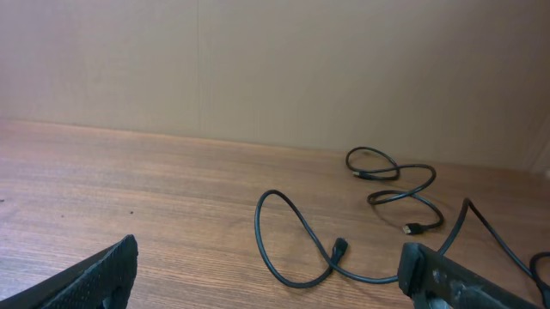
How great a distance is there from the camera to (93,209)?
395mm

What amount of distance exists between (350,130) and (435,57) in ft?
0.69

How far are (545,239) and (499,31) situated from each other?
362 millimetres

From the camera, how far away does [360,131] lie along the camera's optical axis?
23.99 inches

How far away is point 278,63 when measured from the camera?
565 millimetres

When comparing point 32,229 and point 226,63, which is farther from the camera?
point 226,63

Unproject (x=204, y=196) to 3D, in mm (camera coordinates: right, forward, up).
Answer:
(-107, 439, -68)

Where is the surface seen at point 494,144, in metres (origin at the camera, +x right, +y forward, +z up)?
(0.475, 0.589, 0.020)

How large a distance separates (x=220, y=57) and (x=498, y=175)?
0.62 metres

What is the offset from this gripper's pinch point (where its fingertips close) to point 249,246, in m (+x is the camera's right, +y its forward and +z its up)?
(-0.028, 0.255, -0.082)

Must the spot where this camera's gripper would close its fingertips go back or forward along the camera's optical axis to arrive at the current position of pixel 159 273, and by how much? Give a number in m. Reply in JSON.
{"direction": "forward", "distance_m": 0.211}

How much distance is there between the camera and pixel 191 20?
545 millimetres

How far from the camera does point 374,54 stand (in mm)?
539

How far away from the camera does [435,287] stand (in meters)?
0.08

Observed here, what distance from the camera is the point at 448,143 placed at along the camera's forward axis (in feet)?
1.97

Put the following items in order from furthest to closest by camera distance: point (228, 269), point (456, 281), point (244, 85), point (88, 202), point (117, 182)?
point (244, 85) > point (117, 182) > point (88, 202) > point (228, 269) > point (456, 281)

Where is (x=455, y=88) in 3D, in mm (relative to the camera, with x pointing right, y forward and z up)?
(366, 550, 130)

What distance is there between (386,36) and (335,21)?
0.10 meters

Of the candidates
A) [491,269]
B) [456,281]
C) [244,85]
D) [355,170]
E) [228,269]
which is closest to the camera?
[456,281]

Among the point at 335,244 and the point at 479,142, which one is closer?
the point at 335,244

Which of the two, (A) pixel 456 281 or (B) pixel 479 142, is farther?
(B) pixel 479 142

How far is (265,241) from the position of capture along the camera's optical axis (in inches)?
14.14

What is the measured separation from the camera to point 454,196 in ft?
1.58

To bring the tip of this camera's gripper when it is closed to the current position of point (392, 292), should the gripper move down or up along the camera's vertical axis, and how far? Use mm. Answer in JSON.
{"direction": "down", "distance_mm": 116}

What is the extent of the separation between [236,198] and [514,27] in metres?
0.58

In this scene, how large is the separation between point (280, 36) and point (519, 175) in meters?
0.57

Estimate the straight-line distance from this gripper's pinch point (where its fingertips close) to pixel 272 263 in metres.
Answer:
0.25
